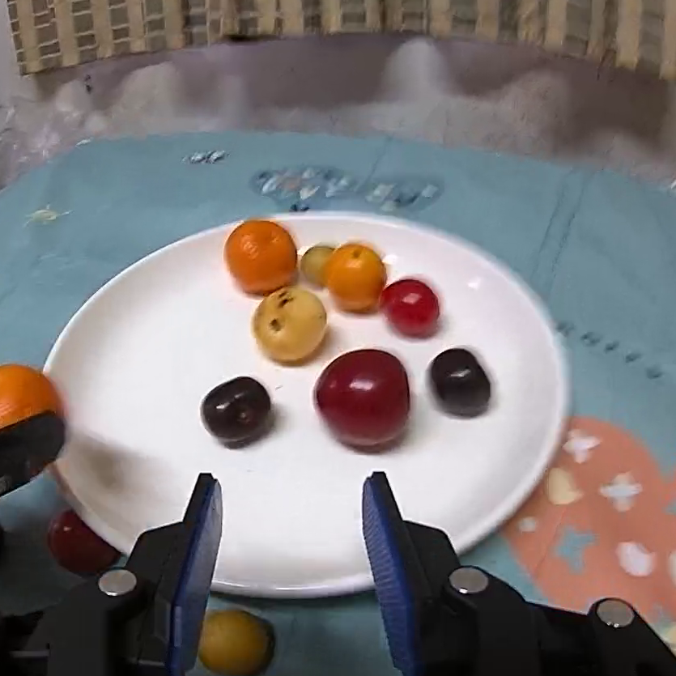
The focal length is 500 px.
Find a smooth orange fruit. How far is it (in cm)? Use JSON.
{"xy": [259, 248], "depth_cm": 29.3}
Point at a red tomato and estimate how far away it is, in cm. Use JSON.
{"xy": [407, 303], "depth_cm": 25.9}
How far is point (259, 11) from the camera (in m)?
0.712
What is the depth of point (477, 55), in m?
0.760
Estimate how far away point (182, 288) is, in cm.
31.1
